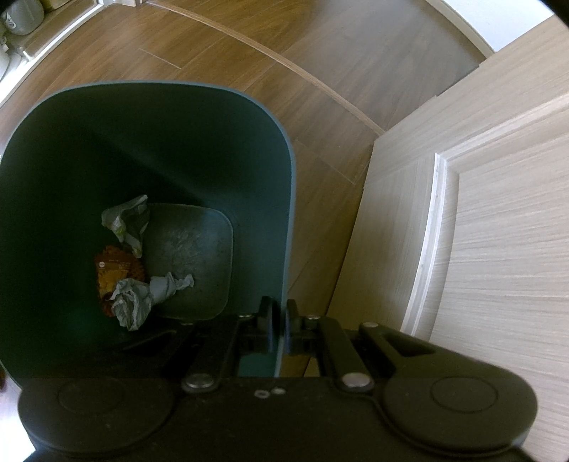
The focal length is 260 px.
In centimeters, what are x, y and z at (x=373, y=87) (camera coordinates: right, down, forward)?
(24.3, -39.5, 57.9)

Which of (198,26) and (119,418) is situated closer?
(119,418)

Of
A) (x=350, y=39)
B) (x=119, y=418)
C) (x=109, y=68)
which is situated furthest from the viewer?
(x=350, y=39)

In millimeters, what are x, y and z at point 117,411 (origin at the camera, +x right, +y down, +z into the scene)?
(-32, 34, 35)

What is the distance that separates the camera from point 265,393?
0.158 ft

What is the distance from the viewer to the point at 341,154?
0.52 metres

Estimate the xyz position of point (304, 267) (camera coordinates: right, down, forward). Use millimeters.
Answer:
(40, 57, 470)

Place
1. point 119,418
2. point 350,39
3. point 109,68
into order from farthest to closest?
point 350,39 → point 109,68 → point 119,418

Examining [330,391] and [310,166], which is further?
[310,166]

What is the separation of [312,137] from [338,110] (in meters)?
0.11

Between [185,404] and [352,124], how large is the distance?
601 mm

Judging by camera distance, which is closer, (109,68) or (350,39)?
(109,68)

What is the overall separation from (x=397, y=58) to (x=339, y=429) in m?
0.94

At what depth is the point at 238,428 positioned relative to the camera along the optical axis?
0.121ft

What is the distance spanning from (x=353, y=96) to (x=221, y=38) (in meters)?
0.36

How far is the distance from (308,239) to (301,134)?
21.5 centimetres

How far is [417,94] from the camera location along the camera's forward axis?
0.63m

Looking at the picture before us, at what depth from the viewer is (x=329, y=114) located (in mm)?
526

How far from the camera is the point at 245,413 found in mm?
41

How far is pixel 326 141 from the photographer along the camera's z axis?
1.685 feet

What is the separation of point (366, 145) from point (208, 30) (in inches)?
19.61

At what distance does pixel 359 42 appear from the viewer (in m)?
0.62

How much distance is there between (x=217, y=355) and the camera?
0.207ft
